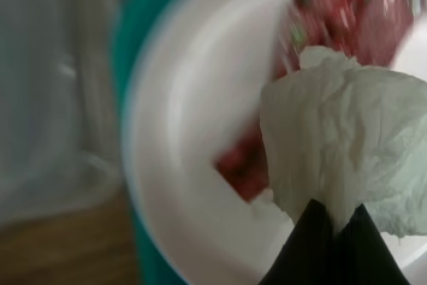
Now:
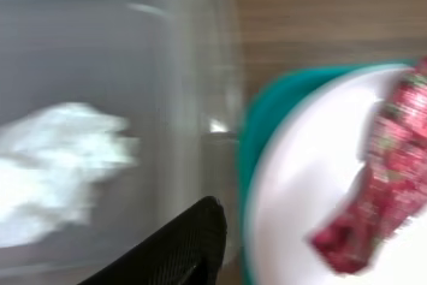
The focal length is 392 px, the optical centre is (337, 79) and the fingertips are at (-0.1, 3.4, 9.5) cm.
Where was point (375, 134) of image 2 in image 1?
[287, 29]
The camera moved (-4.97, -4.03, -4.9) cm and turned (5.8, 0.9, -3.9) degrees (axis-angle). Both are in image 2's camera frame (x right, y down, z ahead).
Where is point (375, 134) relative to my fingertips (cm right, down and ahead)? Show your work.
In image 1: (287, 29)
Lens distortion: small
Without the rotation = (287, 29) rotated by (-5.8, -0.9, 3.9) degrees = (283, 65)
Shift in x = 283 - 375 = -92 px
Pixels from centre = 283 - 337 = -54 px
Depth = (focal length * move right - pixels from centre * move ahead) / shift = (392 * (-4.97) - (-54) * (-4.9)) / (-92) = (-1948.24 - 264.6) / (-92) = -2212.84 / (-92) = 24.1 cm
Right of the camera = (x - centre x) * depth / focal length = (375 - 337) * 24.1 / 392 = 2.3 cm
Down from the camera = (y - centre y) * depth / focal length = (134 - 79) * 24.1 / 392 = 3.4 cm
Offset = (right, down, depth) - fingertips = (2.3, 3.4, 24.1) - (-0.1, 3.4, 9.5) = (2.4, 0.0, 14.6) cm
Between the fingers? no
